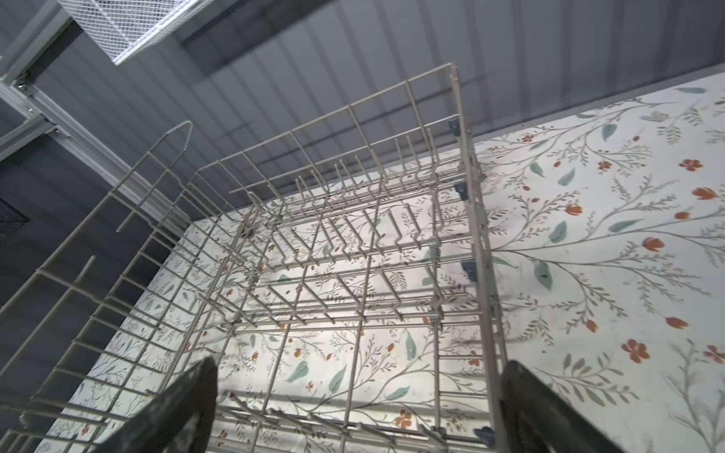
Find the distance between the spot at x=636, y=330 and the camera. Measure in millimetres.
250 mm.
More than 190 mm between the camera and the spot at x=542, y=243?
Yes.
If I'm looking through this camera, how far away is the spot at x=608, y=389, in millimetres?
236 mm.
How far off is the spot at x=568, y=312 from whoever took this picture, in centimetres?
27.9 cm.
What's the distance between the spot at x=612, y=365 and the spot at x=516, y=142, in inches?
12.0 in.
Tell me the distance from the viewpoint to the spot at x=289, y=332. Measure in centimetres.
42.0 cm.
